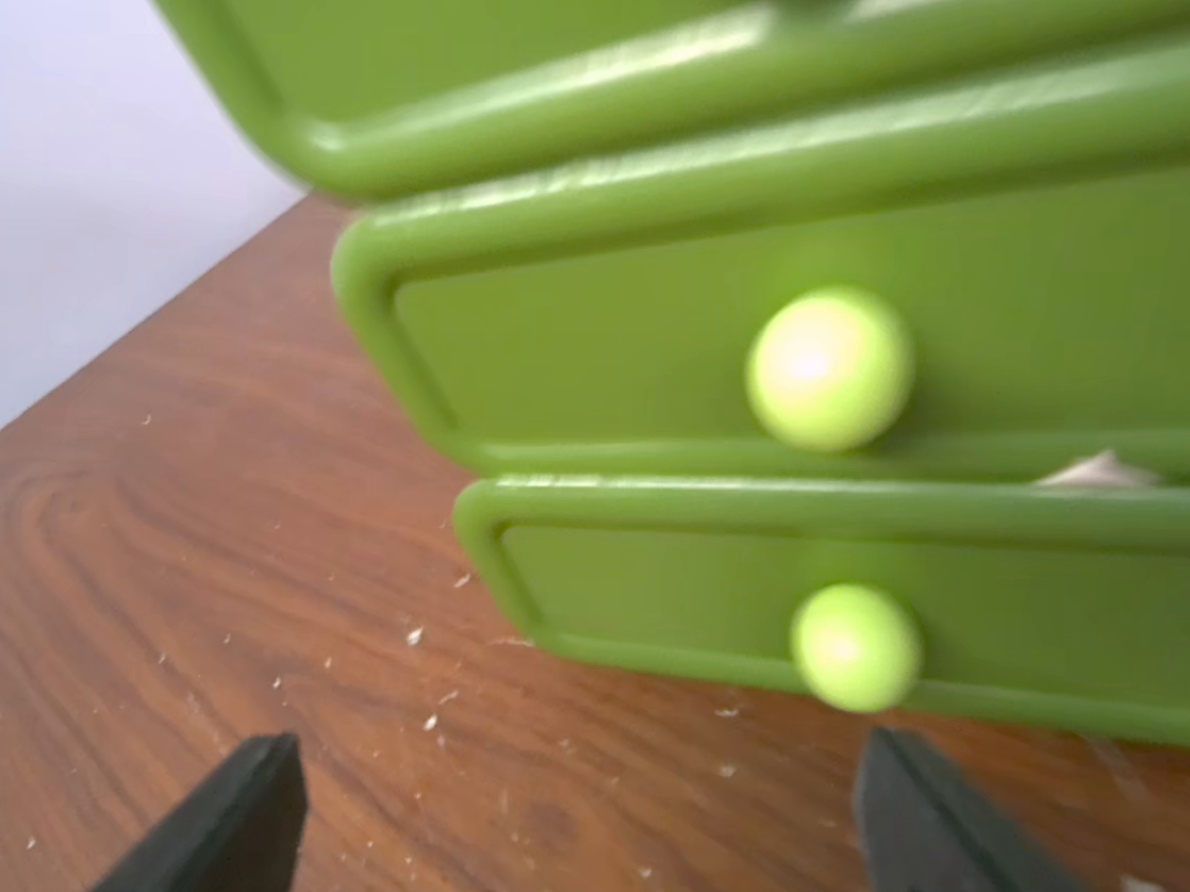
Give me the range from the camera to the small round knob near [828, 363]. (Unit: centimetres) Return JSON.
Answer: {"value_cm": 10.2}
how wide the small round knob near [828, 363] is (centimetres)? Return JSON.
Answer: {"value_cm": 2.3}
